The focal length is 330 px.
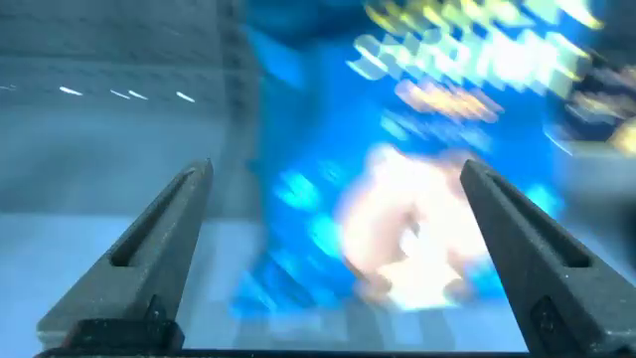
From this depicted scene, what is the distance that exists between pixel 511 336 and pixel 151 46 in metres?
0.411

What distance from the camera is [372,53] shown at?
18.1cm

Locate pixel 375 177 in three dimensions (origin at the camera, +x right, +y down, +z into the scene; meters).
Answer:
(0.035, -0.001, 0.194)

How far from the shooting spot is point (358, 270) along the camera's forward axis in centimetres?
21.2

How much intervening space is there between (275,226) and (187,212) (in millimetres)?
120

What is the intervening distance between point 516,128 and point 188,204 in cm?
19.1

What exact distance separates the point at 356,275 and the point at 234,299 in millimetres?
92

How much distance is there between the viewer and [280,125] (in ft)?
0.678

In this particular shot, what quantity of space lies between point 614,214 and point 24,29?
24.68 inches

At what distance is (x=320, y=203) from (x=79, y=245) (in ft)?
0.675

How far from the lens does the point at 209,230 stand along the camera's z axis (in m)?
0.283

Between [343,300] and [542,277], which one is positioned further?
[343,300]

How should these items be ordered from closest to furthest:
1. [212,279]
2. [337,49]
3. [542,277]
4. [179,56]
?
[542,277] → [337,49] → [212,279] → [179,56]

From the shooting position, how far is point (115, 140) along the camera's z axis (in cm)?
36.7

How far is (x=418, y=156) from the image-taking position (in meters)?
0.195

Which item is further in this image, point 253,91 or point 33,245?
point 253,91

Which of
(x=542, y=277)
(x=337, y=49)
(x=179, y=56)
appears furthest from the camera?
(x=179, y=56)

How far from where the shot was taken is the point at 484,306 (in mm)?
246

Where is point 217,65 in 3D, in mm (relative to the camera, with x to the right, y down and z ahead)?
(-106, -123, 351)

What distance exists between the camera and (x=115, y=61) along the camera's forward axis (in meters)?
0.345

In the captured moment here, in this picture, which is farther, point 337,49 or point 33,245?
point 33,245

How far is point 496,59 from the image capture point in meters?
0.184

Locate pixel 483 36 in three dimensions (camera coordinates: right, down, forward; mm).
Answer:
(93, -79, 179)
